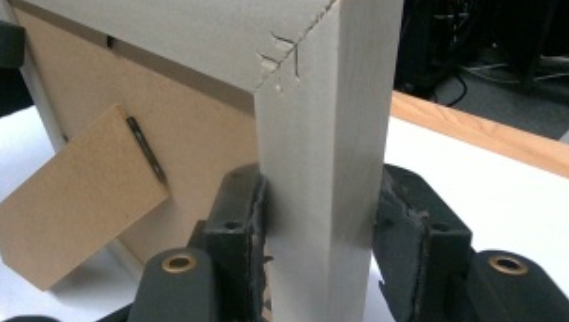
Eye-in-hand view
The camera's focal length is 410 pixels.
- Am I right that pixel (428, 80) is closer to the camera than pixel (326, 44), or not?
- No
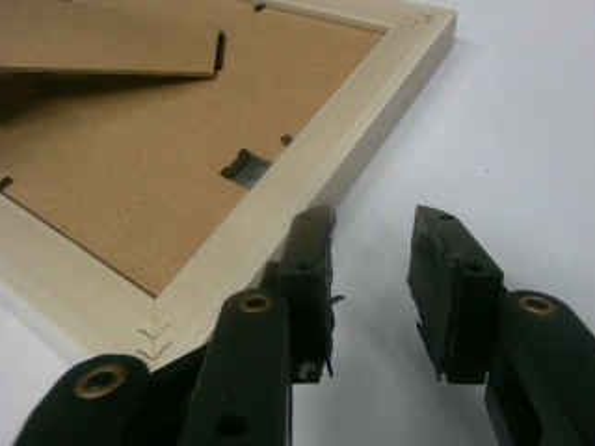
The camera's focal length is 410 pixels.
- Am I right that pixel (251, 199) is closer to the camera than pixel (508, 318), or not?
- No
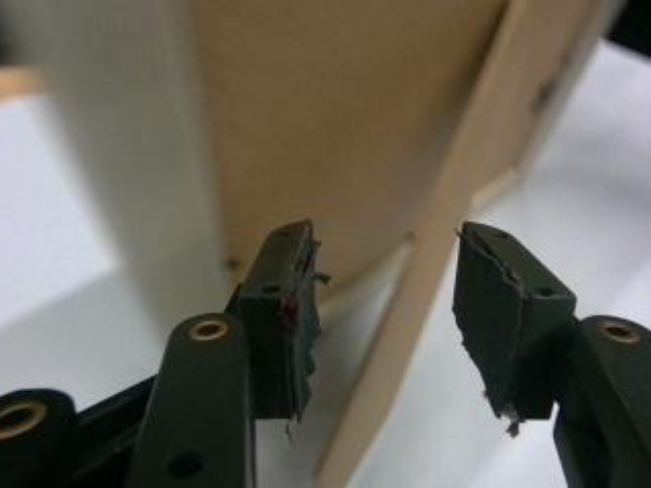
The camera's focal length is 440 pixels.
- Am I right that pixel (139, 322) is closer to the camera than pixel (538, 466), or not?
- No
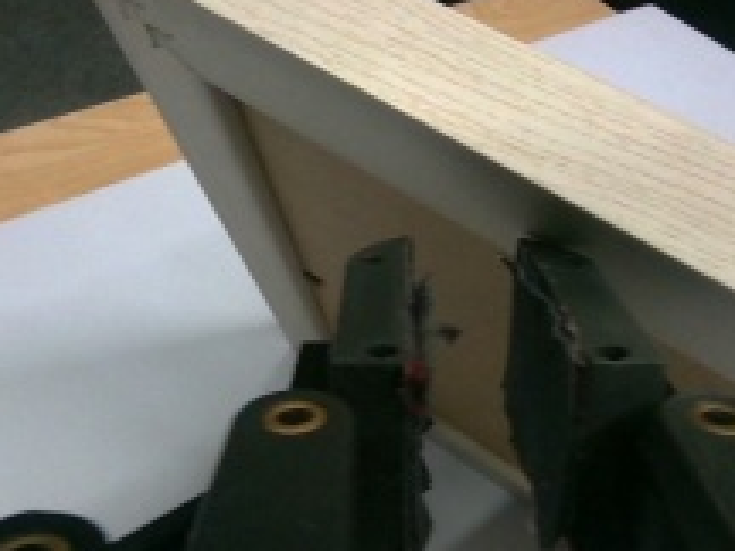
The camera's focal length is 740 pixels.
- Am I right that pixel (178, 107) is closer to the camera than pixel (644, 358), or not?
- No
